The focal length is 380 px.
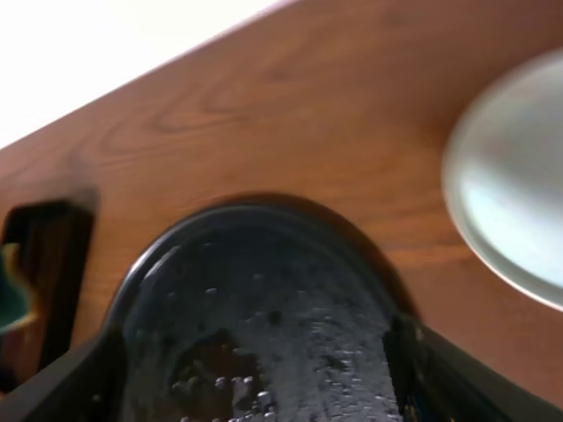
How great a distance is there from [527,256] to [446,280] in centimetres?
5.6

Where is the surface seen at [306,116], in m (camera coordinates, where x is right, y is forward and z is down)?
(0.026, 0.408, -0.100)

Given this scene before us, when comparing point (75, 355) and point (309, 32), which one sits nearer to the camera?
point (75, 355)

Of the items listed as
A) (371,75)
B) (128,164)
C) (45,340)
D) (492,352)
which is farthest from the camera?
(128,164)

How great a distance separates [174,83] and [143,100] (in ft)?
0.199

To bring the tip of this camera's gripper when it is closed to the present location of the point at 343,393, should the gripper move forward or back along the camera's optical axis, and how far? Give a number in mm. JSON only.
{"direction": "forward", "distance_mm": 218}

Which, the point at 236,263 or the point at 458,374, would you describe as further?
the point at 236,263

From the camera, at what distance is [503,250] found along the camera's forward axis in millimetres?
281

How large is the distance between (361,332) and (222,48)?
15.43 inches

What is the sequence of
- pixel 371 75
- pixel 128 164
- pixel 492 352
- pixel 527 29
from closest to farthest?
pixel 492 352, pixel 527 29, pixel 371 75, pixel 128 164

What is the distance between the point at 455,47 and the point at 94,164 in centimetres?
50.2

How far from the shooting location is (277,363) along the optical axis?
1.131 feet

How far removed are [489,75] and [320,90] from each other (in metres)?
0.153

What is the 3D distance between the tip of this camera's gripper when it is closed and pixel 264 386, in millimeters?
278

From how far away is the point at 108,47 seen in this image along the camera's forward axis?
51.5cm

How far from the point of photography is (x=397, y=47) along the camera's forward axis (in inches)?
14.97

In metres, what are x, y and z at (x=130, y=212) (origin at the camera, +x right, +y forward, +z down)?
(-0.205, 0.498, 0.002)

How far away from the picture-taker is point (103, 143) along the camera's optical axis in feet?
1.877

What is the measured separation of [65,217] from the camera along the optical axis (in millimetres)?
557

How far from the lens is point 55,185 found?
60.8cm

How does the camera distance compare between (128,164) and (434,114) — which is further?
(128,164)

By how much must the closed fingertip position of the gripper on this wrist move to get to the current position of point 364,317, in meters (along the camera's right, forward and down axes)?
(0.076, 0.227, 0.053)

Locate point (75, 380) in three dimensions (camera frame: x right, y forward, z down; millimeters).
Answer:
(-40, 70, 33)

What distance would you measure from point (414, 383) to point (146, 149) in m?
0.512

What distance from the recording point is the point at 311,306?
0.345m

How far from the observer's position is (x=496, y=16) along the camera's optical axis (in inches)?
13.55

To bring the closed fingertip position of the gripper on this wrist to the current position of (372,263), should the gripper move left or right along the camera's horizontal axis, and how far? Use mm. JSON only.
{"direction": "right", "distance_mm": 84}
